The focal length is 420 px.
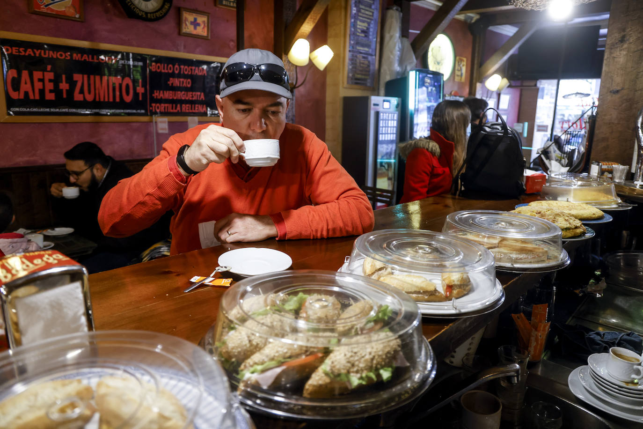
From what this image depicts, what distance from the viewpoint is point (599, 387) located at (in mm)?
1560

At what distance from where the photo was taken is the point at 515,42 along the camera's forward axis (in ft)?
28.9

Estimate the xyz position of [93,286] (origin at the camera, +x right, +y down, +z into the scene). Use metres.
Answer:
(-0.65, 0.21, 1.21)

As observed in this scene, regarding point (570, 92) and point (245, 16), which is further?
point (570, 92)

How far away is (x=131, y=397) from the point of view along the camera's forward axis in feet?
1.76

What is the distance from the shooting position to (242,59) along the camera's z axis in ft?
5.84

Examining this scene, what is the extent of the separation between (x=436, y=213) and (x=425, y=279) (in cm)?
126

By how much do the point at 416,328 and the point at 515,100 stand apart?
1193cm

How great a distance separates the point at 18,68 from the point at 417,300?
4.05 meters

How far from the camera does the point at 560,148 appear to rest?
600 cm

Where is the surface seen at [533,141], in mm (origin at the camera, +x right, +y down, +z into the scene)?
(5808, -1996, 11547)

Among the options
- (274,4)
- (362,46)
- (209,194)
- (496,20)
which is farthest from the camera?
(496,20)

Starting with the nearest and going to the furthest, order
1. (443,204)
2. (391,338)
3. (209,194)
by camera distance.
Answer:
(391,338) < (209,194) < (443,204)

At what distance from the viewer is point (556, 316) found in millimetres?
2199

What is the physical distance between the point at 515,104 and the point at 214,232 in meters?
11.4

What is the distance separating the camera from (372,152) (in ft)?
20.0

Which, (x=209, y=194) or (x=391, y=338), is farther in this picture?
(x=209, y=194)

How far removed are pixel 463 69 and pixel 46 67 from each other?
7.81m

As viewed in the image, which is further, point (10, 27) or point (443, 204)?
point (10, 27)

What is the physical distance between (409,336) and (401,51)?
6813 mm

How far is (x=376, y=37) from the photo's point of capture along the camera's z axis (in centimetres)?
660

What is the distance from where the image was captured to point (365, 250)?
123 centimetres

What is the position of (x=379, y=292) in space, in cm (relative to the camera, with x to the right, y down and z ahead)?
(13, 18, 95)
